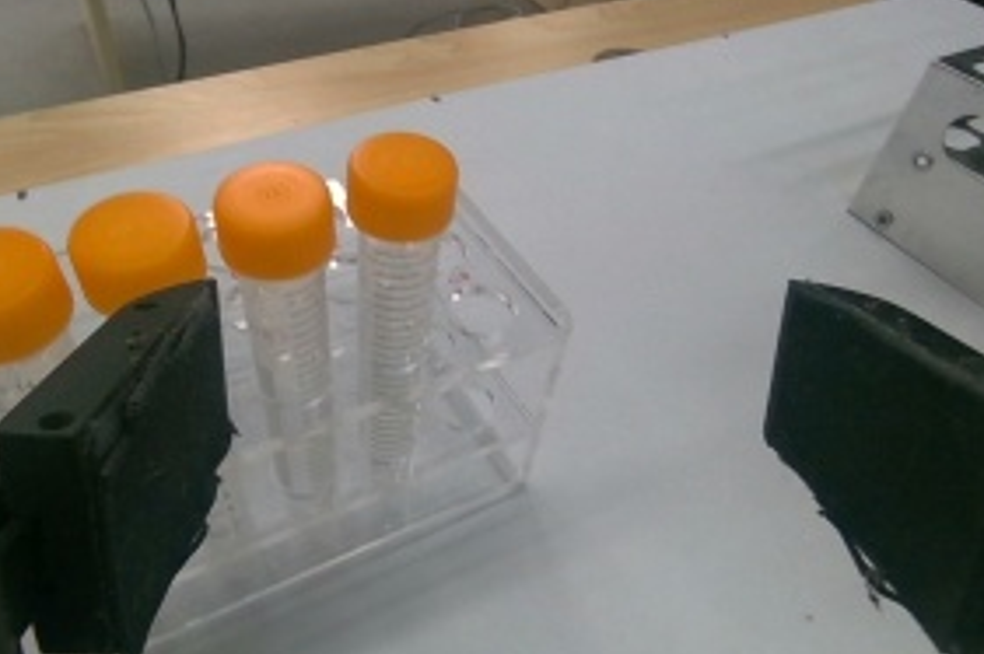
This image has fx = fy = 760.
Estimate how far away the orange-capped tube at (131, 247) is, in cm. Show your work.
Real size ≈ 2.0 cm
Edges: (74, 269), (195, 223)
Apparent size = √((195 - 74)² + (269 - 223)²) = 129 px
Distance from the camera = focal length × real size / apparent size = 760 × 2.0 / 129 = 11.8 cm
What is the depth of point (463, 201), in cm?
21.1
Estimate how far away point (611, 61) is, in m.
0.43
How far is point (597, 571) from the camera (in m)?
0.21
